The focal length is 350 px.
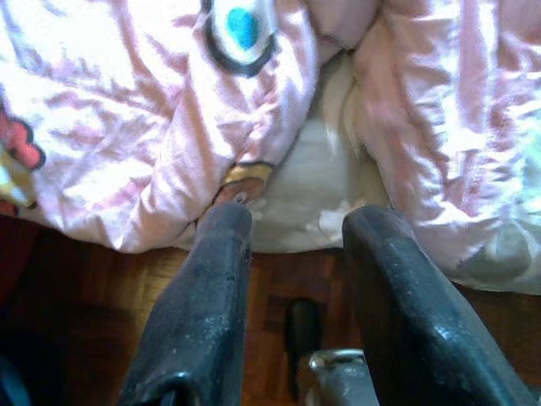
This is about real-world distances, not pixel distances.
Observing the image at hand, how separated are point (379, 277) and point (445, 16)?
235 mm

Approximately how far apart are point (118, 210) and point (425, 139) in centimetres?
25.9

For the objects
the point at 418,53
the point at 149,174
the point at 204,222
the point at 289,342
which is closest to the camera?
the point at 204,222

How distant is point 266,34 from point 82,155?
7.30 inches

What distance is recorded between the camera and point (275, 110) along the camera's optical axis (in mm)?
261

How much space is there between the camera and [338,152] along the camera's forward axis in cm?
29.4

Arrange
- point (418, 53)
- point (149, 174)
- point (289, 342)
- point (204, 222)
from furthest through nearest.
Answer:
1. point (289, 342)
2. point (149, 174)
3. point (418, 53)
4. point (204, 222)

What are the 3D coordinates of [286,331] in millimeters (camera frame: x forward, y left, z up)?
(681, -24, -263)

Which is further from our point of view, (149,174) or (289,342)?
(289,342)

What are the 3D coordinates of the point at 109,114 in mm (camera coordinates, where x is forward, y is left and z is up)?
(288, 140, 73)

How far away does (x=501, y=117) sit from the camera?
10.58 inches

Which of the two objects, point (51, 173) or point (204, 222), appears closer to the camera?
point (204, 222)

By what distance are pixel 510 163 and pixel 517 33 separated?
0.098 m

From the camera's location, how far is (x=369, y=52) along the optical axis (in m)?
0.249

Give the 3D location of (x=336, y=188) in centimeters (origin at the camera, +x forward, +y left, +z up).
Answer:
(30.5, -5.6, 1.1)

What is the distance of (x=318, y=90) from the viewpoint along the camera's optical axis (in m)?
0.295

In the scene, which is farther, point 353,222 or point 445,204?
point 445,204

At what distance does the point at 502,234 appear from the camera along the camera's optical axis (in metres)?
0.313

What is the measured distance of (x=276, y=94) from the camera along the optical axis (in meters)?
0.257

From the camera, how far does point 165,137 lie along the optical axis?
26.5cm

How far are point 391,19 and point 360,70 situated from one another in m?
0.039

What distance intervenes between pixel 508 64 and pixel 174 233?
11.57 inches

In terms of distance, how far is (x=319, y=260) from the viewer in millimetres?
707
